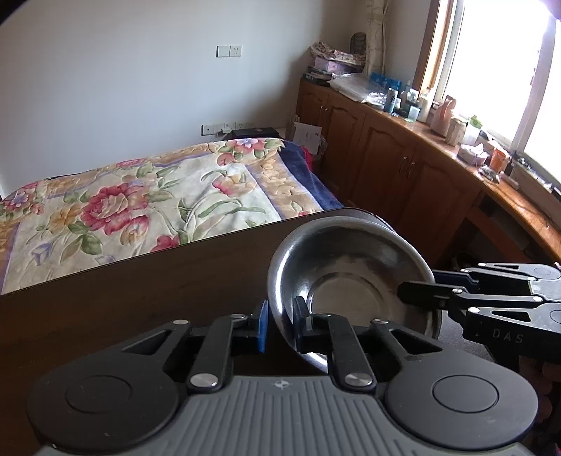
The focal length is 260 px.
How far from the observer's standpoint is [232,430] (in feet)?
0.145

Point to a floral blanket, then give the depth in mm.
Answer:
(139, 196), 830 mm

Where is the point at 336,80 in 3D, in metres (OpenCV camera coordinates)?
(0.346, -1.061, 1.433)

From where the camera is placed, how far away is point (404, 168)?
1.186 meters

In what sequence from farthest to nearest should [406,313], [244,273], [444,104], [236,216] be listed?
[444,104]
[236,216]
[244,273]
[406,313]

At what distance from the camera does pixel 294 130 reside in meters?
1.785

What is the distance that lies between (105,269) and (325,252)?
0.635 ft

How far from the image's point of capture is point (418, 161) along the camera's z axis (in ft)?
3.597

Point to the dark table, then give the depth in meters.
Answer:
(123, 316), 0.170 meters

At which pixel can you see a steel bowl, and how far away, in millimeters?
(350, 273), 211 millimeters

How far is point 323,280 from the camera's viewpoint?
206 mm

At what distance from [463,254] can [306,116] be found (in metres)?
1.435

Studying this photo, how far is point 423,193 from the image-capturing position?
112.4cm

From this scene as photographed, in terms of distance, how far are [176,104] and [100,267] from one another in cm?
171.7

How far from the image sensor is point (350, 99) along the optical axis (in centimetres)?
136.7

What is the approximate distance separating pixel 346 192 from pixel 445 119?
79.3 centimetres

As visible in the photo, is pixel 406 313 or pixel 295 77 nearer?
pixel 406 313

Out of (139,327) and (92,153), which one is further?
(92,153)

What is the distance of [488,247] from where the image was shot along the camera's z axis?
99.5 centimetres

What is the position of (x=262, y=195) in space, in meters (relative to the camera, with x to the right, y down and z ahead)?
(-0.076, -0.172, 0.921)
